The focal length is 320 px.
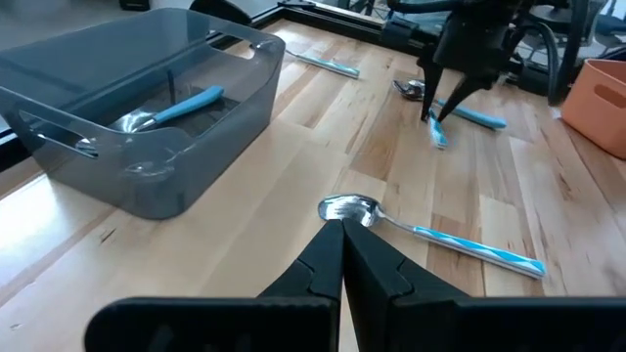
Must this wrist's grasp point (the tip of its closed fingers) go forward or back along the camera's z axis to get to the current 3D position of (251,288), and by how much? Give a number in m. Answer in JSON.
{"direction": "forward", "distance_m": 0.088}

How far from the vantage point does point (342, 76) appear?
0.46 meters

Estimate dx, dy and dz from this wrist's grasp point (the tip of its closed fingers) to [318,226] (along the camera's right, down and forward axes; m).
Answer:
(-0.008, 0.018, 0.135)

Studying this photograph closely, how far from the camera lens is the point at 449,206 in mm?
286

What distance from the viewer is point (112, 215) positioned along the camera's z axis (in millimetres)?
220

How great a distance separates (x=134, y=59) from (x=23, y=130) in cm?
14.2

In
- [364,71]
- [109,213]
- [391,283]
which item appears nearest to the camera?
[391,283]

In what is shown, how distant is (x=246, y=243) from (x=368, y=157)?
15.7 cm

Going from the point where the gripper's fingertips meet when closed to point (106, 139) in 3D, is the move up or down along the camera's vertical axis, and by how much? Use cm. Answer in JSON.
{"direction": "up", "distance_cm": 4.1}

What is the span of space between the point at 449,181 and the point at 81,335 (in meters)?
0.31

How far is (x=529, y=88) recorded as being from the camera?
53.1 centimetres

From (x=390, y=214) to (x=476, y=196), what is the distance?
0.10 metres

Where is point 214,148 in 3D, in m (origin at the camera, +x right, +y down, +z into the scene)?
(-0.075, -0.023, 0.238)

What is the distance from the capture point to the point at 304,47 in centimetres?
51.8

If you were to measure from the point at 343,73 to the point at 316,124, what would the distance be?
0.15m

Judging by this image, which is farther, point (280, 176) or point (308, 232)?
point (280, 176)

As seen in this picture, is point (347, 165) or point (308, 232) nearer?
point (308, 232)

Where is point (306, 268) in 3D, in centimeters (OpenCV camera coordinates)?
(-0.2, 1.9, 6.9)

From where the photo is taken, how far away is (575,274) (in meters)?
0.25

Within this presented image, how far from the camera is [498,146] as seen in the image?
37.9 centimetres

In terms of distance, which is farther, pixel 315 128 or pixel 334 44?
pixel 334 44

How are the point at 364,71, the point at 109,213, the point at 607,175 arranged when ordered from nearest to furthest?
the point at 109,213 → the point at 607,175 → the point at 364,71

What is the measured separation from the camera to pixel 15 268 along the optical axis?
0.18m

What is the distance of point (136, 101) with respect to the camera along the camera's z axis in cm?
32.4

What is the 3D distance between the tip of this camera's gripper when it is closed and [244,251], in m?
0.13

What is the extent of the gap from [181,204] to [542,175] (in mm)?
367

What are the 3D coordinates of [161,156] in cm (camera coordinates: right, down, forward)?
(-9.3, -1.3, 19.1)
